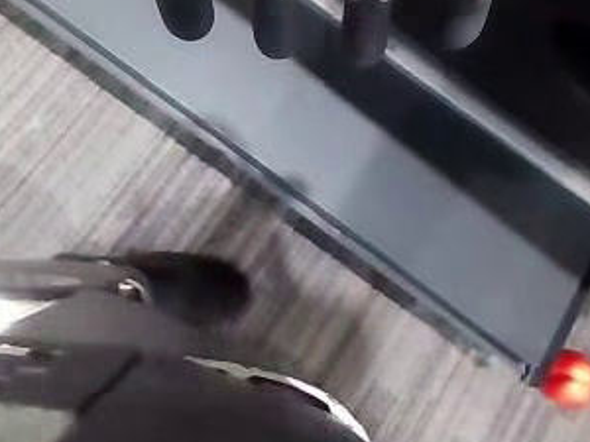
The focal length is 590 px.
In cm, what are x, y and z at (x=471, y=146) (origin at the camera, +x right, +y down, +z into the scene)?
(15.9, -6.7, 52.3)

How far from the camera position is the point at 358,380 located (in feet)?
2.050

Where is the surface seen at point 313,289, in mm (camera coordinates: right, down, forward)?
(21, 70, 624)

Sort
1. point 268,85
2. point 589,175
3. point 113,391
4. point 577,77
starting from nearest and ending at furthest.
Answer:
point 577,77 → point 113,391 → point 268,85 → point 589,175

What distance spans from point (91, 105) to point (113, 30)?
14.1 centimetres

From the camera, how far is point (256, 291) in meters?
0.613

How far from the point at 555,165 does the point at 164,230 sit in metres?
0.378

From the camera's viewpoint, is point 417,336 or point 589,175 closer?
point 589,175

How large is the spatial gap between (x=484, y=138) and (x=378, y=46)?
0.392 m

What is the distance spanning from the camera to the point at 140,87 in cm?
47.4

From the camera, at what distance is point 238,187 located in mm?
616

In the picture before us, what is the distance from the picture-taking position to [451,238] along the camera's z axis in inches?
20.22

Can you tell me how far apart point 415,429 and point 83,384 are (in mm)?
529

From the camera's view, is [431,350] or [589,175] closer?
[589,175]

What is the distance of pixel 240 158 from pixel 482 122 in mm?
221

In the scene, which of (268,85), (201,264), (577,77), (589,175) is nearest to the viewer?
(577,77)

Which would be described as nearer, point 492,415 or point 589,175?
point 589,175

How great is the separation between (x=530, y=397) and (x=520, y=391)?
1.3 cm

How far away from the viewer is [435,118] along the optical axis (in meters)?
0.521

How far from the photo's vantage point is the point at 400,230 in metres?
0.506

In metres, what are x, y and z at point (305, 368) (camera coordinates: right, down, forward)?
(0.013, 0.148, 0.617)

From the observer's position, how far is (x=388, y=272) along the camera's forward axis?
0.502 metres

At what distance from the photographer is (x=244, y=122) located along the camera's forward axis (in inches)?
19.23
